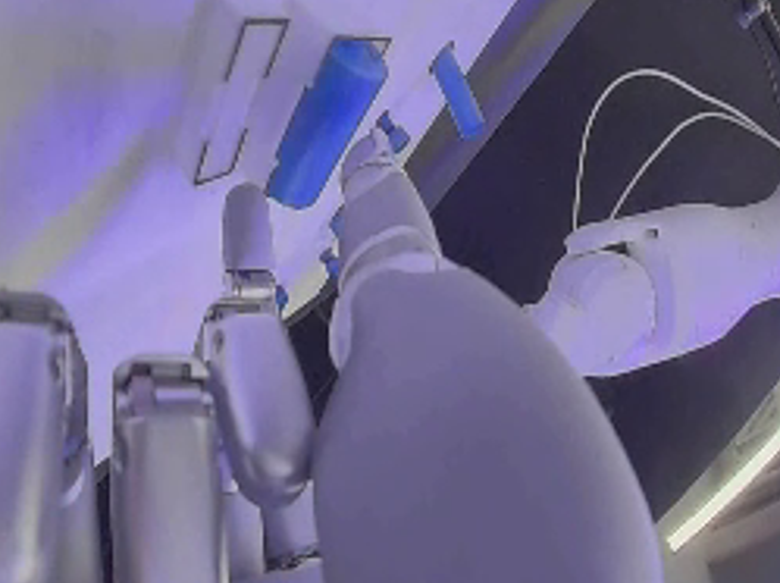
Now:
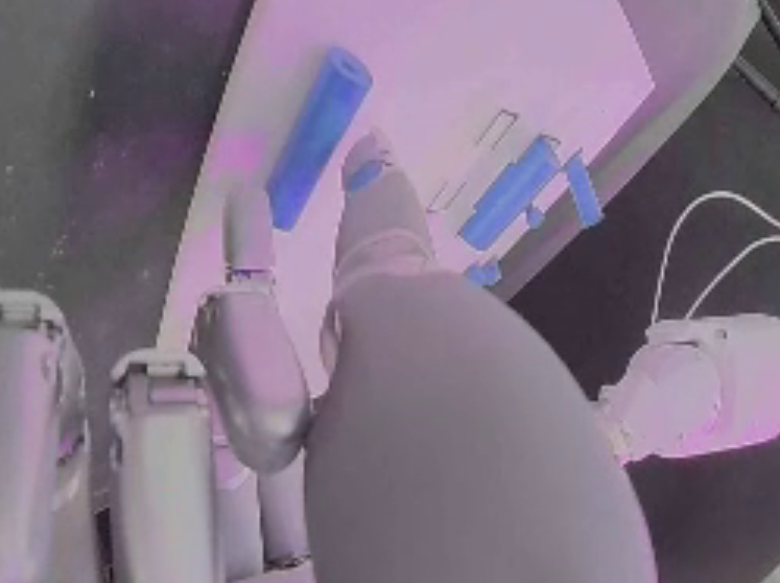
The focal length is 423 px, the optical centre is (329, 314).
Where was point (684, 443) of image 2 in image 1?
[617, 362]
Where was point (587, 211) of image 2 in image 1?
[460, 120]
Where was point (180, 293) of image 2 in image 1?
out of view
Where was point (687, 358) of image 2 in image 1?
[614, 269]
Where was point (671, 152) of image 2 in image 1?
[583, 33]
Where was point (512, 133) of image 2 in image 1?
[290, 46]
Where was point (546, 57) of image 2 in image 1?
out of view
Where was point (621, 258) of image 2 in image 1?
[538, 153]
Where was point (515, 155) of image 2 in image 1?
[310, 74]
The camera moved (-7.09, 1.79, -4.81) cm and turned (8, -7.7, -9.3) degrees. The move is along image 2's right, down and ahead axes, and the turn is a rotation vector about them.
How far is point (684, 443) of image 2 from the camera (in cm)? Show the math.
Same point in image 1: (617, 362)
Lens distortion: too large to triangulate
Estimated depth ≈ 30.8 cm
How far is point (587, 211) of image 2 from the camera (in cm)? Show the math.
Same point in image 1: (460, 120)
Lens distortion: too large to triangulate
Estimated depth ≈ 27.0 cm
